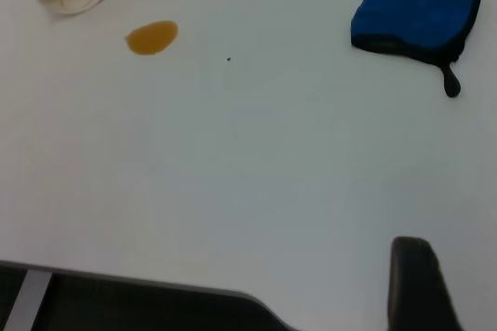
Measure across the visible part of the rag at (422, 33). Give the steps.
Actual size: about 11.8 cm
Opposite edges: (352, 17), (464, 43)
Size in the image = sqrt((464 - 352)^2 + (43 - 17)^2) = 115 px
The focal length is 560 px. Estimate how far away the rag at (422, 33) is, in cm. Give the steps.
Depth = focal length * actual size / size in the image = 560 * 11.8 / 115 = 57.5 cm
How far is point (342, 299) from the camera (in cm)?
46.2
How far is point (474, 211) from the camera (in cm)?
49.3
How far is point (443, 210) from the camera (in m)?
0.49
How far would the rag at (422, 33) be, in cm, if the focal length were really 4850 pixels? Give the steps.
Depth = focal length * actual size / size in the image = 4850 * 11.8 / 115 = 497.7 cm
